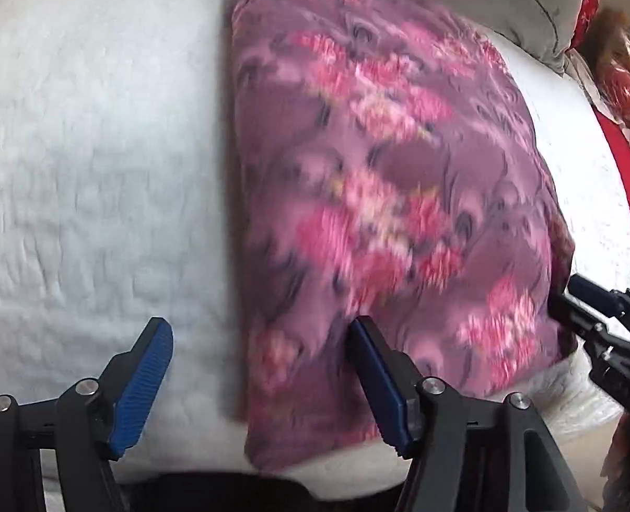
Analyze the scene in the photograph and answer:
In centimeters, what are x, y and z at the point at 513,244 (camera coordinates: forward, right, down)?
(14.2, 10.2, -0.4)

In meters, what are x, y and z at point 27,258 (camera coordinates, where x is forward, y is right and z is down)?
(0.090, -0.113, 0.003)

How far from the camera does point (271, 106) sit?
0.12 meters

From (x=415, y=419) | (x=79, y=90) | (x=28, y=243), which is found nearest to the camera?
(x=415, y=419)

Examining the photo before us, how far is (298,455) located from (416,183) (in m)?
0.12

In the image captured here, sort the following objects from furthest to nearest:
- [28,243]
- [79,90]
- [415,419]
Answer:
[79,90]
[28,243]
[415,419]

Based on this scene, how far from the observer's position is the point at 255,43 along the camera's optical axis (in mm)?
135

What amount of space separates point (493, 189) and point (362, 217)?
8.4cm

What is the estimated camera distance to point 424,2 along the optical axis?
0.625ft

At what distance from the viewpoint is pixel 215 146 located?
0.14 meters

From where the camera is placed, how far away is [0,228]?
8.6 centimetres

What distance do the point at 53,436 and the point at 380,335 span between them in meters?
0.10

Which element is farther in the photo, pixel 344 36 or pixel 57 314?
pixel 344 36

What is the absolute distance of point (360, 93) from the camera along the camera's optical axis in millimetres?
137

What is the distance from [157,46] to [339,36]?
0.11 m

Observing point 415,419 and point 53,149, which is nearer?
point 415,419

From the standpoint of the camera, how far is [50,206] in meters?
0.10

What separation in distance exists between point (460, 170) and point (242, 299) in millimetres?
116

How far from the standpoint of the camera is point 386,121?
0.14 m

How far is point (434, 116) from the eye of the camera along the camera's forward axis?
0.487ft

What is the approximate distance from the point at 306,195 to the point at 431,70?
13.2 centimetres

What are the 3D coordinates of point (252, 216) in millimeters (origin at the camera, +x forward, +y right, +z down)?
(115, -23, -15)
